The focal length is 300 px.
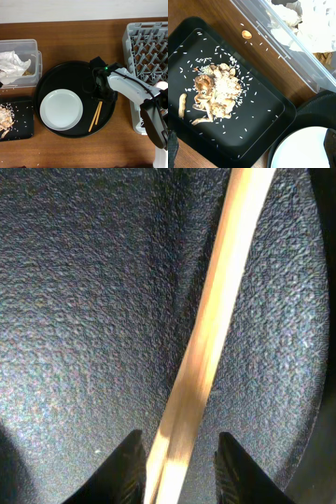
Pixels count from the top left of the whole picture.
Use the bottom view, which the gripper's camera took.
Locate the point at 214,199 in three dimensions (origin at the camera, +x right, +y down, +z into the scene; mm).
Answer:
(11, -34, 74)

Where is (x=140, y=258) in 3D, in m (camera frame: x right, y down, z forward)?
(-0.007, -0.021, 0.083)

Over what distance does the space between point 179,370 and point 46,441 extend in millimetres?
63

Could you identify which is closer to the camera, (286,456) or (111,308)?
(111,308)

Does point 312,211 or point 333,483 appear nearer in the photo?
point 312,211

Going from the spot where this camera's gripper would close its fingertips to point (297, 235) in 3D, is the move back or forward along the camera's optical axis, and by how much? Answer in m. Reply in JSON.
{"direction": "back", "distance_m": 0.019}

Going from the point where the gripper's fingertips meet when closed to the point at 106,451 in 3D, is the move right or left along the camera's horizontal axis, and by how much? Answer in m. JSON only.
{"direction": "left", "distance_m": 0.027}

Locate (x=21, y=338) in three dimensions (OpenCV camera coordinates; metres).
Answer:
(-0.047, 0.001, 0.098)

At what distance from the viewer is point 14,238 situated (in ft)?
0.275

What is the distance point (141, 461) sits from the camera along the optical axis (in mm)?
88

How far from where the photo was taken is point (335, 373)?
0.298 ft

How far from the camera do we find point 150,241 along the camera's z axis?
0.080 meters

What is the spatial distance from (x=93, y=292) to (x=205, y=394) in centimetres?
4.6

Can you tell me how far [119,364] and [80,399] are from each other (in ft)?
0.070

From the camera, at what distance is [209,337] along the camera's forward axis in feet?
0.286

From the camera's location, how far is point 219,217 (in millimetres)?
76

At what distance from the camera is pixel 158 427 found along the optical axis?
110 millimetres

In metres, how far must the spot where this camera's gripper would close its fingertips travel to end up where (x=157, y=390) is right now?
0.019

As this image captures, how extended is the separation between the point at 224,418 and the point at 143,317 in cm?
4.6

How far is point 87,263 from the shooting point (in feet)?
0.279

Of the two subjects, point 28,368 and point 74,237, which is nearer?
point 74,237

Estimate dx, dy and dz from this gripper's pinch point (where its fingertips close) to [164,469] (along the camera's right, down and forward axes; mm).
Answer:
(-5, 11, 10)

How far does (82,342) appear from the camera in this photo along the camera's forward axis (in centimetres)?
9.7
